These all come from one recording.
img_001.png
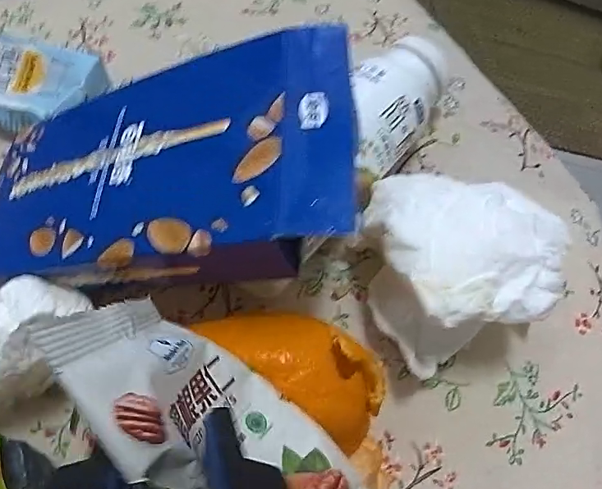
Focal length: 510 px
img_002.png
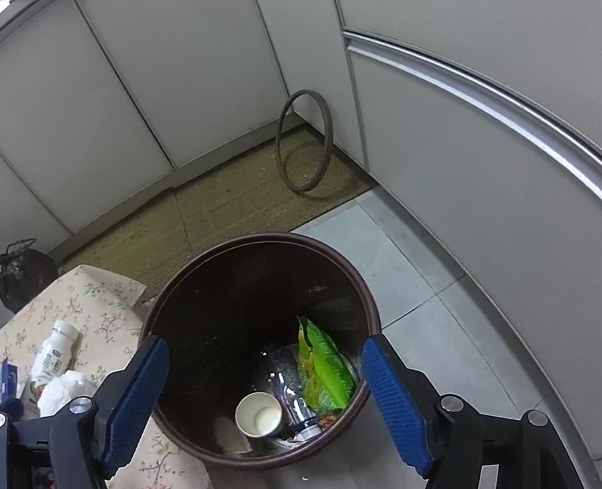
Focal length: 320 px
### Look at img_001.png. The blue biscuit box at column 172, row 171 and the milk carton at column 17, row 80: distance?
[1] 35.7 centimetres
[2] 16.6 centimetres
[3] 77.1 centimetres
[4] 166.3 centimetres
2

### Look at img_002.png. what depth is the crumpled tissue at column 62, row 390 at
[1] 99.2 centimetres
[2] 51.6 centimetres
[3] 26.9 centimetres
3

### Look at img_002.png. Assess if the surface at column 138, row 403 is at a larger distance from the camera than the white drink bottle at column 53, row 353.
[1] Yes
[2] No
2

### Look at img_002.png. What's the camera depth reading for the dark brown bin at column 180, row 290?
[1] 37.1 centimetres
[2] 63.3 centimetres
1

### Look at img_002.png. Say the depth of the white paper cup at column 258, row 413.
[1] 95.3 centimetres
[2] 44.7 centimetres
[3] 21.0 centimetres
2

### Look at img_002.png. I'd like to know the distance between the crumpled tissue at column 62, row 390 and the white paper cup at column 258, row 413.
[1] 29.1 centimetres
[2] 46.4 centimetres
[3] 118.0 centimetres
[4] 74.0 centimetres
1

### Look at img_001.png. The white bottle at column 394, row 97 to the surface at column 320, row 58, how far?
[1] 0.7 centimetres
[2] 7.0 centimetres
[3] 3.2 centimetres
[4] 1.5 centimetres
2

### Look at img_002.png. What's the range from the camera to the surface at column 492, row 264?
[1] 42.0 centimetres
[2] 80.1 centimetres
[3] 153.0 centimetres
1

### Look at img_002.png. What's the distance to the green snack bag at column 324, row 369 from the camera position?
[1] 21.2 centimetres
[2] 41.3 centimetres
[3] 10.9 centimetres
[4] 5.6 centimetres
2

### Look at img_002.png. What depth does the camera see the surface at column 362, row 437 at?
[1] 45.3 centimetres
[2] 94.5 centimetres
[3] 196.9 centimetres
1

